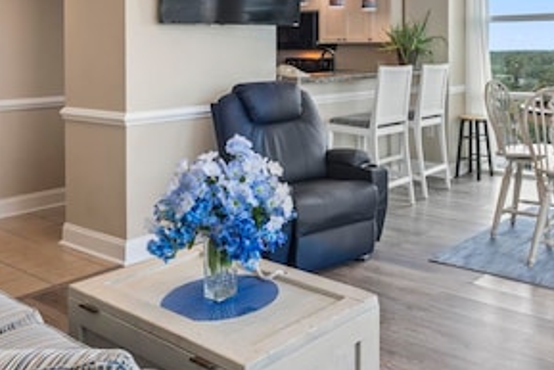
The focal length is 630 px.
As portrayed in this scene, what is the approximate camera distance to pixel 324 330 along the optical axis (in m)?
2.09

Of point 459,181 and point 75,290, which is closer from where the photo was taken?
point 75,290

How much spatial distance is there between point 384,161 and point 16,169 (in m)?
3.04

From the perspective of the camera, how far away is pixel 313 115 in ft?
14.2

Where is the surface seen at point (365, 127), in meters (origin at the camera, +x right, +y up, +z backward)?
(0.74, 0.48, -5.17)

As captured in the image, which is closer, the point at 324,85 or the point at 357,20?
the point at 324,85

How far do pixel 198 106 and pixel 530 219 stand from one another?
255cm

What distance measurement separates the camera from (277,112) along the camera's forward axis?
4.20 metres

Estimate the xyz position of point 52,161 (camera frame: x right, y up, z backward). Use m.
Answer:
(-1.88, 0.24, -6.00)

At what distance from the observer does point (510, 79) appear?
610 centimetres

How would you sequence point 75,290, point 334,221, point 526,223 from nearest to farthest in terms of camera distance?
point 75,290, point 334,221, point 526,223

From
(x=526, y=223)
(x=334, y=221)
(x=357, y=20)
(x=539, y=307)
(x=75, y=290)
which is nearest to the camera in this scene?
(x=75, y=290)

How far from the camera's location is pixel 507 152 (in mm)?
3946

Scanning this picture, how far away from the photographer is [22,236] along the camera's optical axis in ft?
16.7

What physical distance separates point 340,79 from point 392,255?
6.71ft

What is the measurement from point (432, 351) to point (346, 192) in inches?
48.7

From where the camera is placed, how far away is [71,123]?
4691 mm

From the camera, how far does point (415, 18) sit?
641cm

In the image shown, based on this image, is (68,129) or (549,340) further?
(68,129)

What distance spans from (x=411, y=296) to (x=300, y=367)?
1444mm

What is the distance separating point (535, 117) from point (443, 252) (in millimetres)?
1042

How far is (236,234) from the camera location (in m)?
2.14

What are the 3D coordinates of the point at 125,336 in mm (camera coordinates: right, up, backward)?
(-475, -487, -2325)
